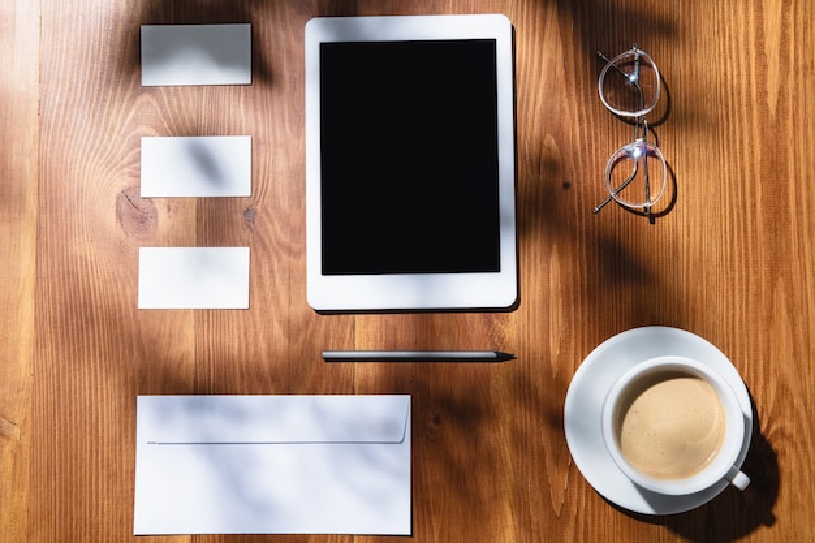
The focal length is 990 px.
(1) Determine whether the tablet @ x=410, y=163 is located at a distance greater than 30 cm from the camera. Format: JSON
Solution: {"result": true}
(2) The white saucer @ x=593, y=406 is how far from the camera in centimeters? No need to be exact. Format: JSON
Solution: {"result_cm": 79}
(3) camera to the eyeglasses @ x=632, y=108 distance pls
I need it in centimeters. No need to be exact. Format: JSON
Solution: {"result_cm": 81}
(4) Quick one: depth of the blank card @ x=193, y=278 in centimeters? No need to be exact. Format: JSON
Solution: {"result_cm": 81}
